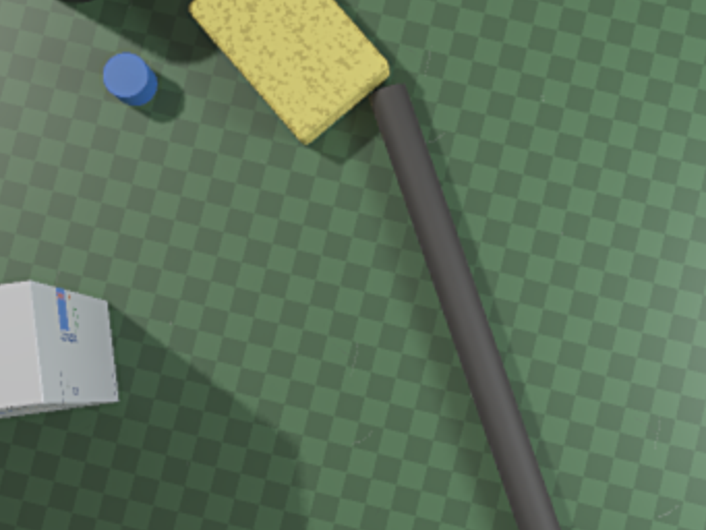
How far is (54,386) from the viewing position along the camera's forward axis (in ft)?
2.916

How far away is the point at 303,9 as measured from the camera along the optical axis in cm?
102.8

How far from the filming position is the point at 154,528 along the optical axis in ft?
3.424

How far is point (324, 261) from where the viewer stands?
1050 mm

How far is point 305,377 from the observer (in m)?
1.045

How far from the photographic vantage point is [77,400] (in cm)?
93.7

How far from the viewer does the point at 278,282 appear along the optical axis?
3.448 feet

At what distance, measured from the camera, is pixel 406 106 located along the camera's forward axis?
1032 millimetres

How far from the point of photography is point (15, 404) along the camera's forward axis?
33.89 inches
